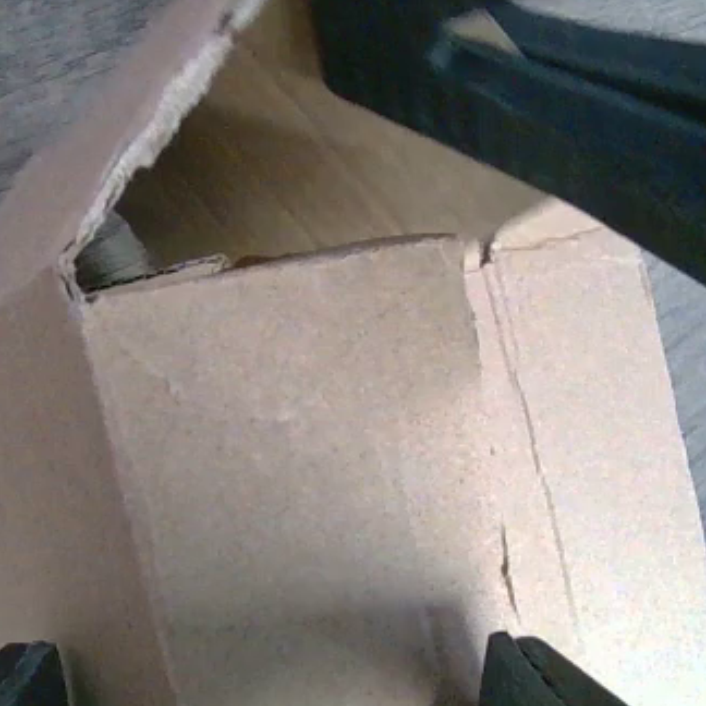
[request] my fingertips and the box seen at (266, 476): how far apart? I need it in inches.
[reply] The fingertips are 1.2 in from the box seen at (266, 476).
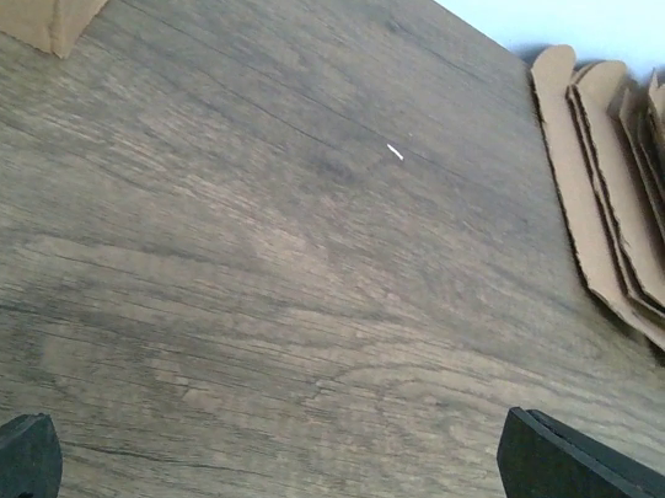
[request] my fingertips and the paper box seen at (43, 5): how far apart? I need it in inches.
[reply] The fingertips are 8.2 in from the paper box seen at (43, 5).
